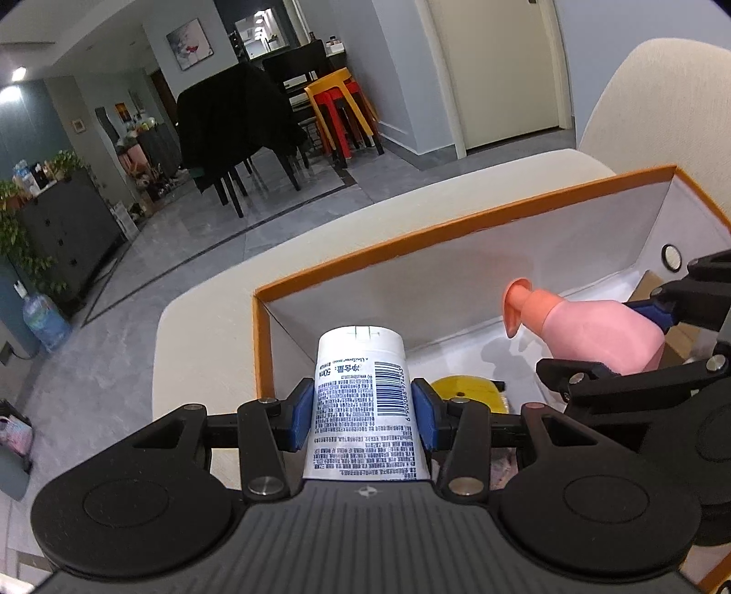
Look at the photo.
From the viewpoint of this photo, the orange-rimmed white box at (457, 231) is 168 millimeters away.
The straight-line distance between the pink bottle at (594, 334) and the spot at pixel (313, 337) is 156 millimeters.
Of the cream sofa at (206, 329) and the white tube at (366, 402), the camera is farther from the cream sofa.
